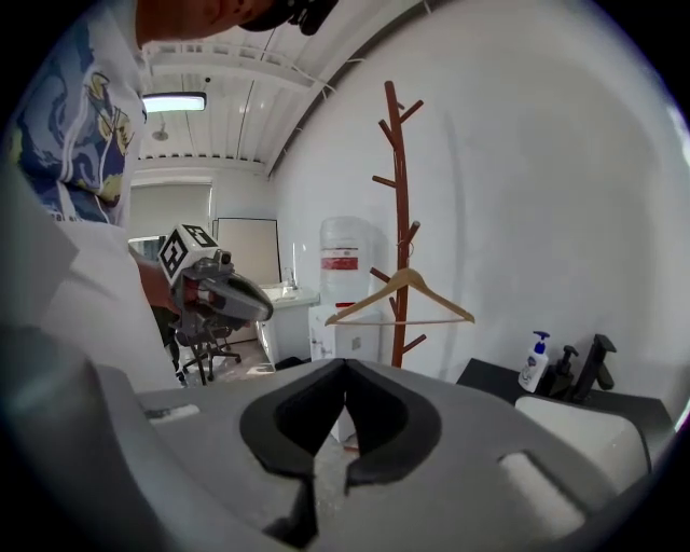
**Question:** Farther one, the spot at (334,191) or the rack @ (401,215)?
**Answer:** spot at (334,191)

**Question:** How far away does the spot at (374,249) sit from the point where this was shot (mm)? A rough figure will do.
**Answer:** 843

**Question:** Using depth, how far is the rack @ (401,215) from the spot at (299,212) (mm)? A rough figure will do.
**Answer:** 1536

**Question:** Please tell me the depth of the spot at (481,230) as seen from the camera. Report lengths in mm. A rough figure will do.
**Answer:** 438

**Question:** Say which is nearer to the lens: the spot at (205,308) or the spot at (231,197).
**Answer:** spot at (205,308)

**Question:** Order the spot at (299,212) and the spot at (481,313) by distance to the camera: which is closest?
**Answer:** spot at (481,313)

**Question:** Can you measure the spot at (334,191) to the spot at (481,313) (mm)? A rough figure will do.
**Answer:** 1122

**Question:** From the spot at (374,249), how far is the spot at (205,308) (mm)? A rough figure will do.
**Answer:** 764

